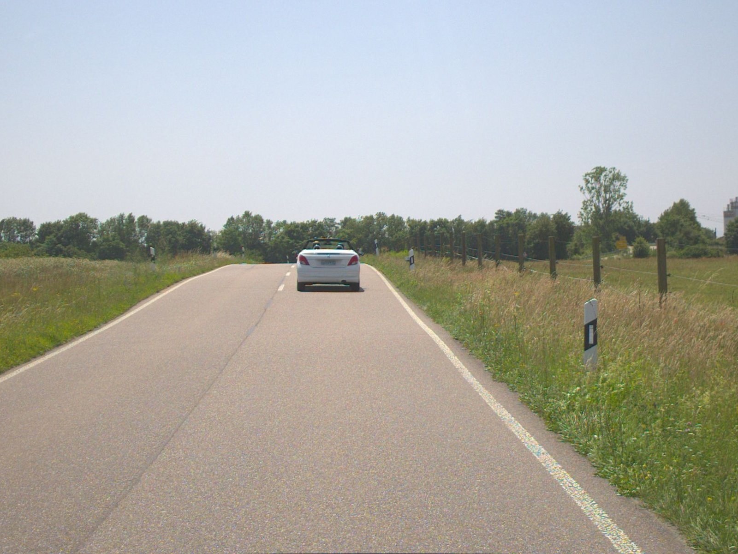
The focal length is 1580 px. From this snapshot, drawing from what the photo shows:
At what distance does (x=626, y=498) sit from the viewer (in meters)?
9.42

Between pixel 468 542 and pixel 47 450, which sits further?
pixel 47 450

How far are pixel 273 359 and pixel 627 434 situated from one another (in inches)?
366

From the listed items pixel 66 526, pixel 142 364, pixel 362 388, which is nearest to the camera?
pixel 66 526

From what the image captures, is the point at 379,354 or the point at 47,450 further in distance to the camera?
the point at 379,354

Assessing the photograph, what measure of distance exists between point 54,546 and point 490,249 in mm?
39030

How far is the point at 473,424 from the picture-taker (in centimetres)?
1334

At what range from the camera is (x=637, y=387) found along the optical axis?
42.0 ft

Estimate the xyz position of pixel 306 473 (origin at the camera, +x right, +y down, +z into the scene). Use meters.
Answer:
(-0.41, 1.28, 10.36)

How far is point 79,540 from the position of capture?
8.07 meters

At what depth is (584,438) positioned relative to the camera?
1183 centimetres

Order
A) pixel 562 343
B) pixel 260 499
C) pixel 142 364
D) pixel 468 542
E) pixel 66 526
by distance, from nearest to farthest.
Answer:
pixel 468 542
pixel 66 526
pixel 260 499
pixel 562 343
pixel 142 364

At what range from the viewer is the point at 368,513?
895 centimetres

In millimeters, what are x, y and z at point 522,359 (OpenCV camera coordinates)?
(1767, 941, 18186)

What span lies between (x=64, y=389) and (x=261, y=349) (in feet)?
14.9

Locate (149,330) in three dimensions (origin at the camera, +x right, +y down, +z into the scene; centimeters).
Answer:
(-375, 90, 2705)

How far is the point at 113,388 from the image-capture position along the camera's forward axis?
16917 mm

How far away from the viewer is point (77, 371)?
19.2m

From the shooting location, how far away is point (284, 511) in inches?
350

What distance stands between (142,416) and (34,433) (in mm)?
1161

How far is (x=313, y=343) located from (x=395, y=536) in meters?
14.2

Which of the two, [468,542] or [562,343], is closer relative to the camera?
[468,542]

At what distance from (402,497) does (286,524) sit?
108cm
